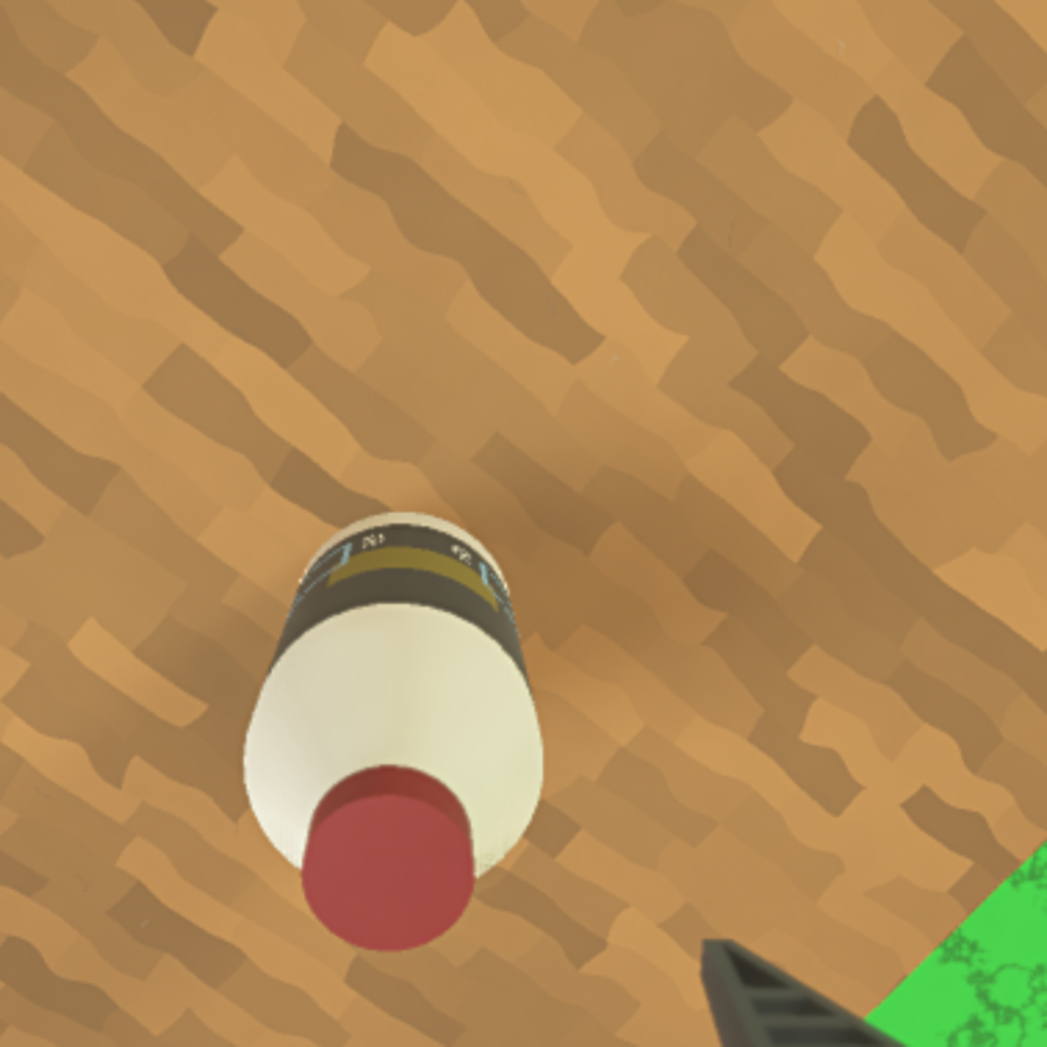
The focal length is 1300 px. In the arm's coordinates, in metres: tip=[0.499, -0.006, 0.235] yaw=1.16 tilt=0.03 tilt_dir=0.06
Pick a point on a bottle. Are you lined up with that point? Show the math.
Bottle: at (394, 729)
Where the gripper would land: (391, 493)
Gap right in the picture ≈ 0.005 m
Gap up in the picture ≈ -0.019 m
Picture right, in the arm's axes = (cos(yaw), sin(yaw)) = (cos(1.16), sin(1.16)) = (0.399, 0.917)
Picture up, in the arm's axes = (-sin(yaw), cos(yaw)) = (-0.917, 0.399)
Move = gap right × picture right + gap up × picture up = 0.005 × (0.399, 0.917) + (-0.019) × (-0.917, 0.399) = (0.019, -0.003) m
Goal = tip + move = (0.499, -0.006) + (0.019, -0.003) = (0.518, -0.009) m
Length of the move = √(0.019² + (-0.003)²) = 0.019 m
Lined up (within 0.02 m)? 0.019 < 0.02, so yes
